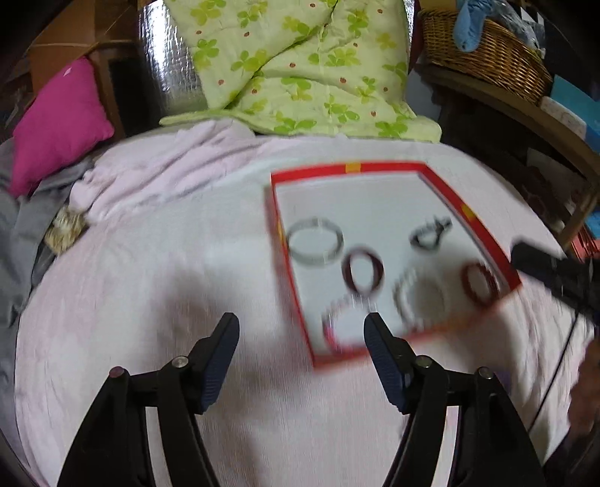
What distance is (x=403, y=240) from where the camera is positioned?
25.6 cm

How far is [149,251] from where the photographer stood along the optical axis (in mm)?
267

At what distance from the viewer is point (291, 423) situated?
0.15 metres

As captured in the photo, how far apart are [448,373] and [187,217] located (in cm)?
34.9

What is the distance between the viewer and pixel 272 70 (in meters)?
0.54

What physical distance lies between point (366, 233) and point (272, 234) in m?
0.11

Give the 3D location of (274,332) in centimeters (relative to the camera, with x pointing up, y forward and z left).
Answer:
(-6.8, 20.0, 2.3)

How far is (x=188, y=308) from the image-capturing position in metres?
0.21

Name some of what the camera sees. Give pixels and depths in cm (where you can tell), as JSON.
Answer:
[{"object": "white bead bracelet", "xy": [416, 300]}, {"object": "red bead bracelet", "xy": [480, 283]}, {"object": "magenta cushion", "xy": [60, 124]}, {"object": "maroon ring bracelet", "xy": [363, 272]}, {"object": "black hair tie", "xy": [430, 234]}, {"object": "green clover quilt", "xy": [300, 67], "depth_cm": 53.2}]

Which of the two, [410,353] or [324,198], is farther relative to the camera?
[324,198]

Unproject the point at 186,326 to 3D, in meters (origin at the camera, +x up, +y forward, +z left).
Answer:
(-0.068, 0.199, 0.110)

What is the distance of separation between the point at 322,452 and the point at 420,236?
10.14 inches

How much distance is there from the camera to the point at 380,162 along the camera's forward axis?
0.33 m

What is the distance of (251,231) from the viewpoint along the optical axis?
0.923 ft

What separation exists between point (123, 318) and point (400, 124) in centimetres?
72.0

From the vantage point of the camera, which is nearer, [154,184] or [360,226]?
[360,226]

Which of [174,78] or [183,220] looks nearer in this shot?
[183,220]

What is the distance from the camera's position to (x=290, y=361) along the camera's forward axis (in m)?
0.18
